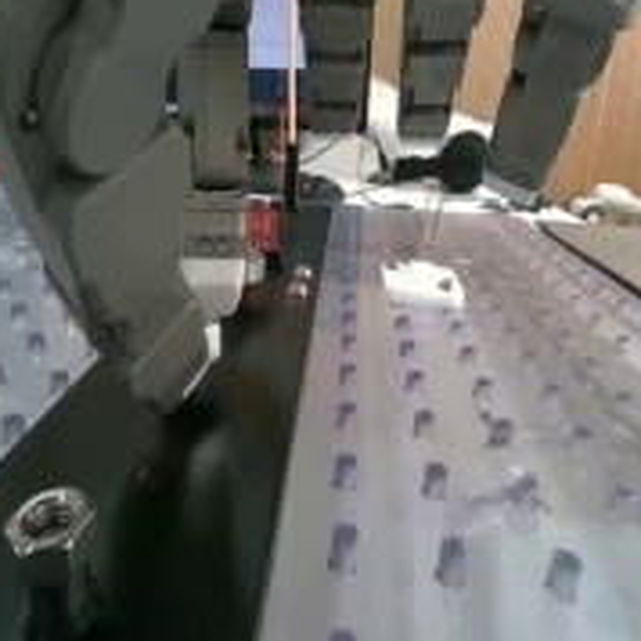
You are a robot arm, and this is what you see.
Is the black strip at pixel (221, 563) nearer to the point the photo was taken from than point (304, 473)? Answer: yes
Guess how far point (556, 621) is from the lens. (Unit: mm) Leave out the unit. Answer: 101
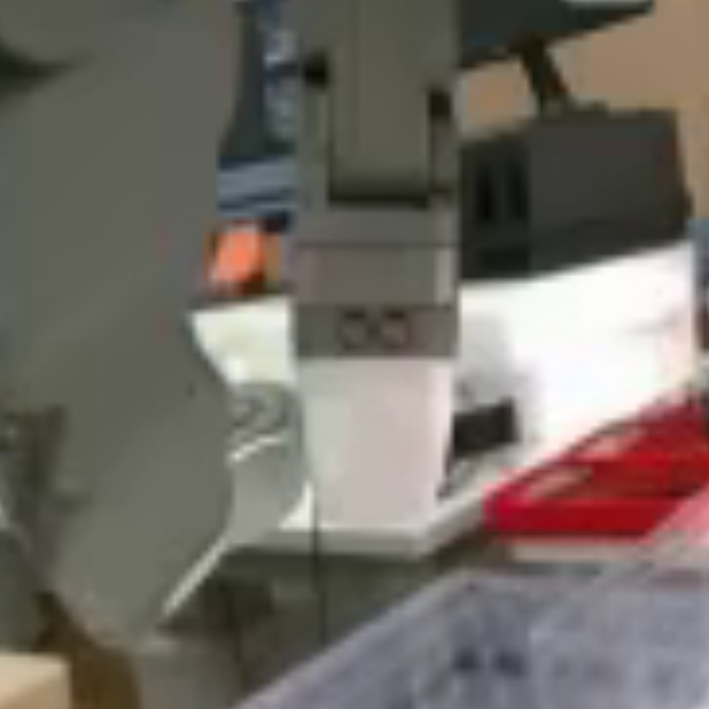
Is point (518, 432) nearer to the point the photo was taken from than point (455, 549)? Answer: no
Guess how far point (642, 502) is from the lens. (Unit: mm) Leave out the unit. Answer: 856
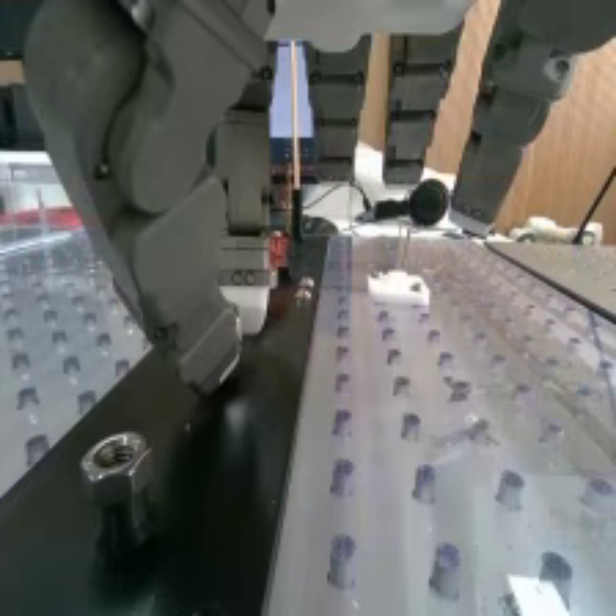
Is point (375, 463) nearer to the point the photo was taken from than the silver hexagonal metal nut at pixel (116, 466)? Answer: no
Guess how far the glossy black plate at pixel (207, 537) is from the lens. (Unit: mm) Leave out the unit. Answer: 86
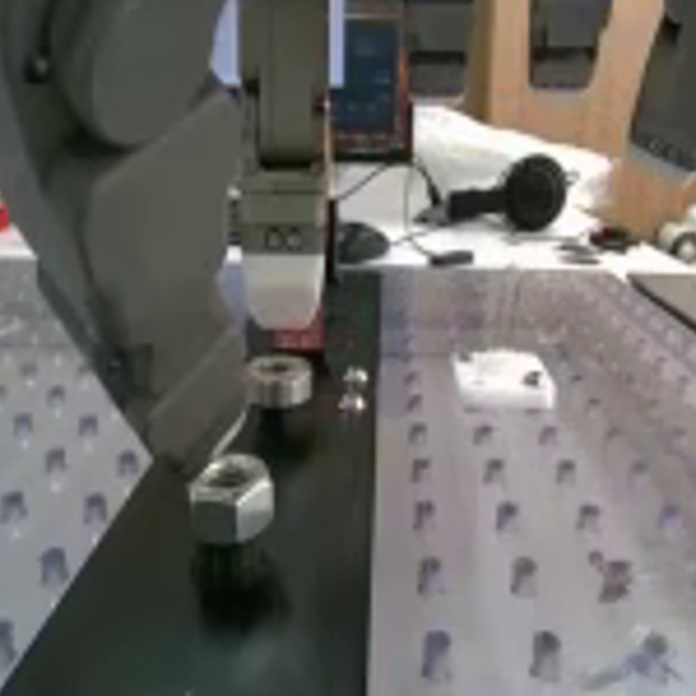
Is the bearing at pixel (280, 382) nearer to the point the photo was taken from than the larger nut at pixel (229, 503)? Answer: no
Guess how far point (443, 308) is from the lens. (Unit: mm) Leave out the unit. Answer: 377
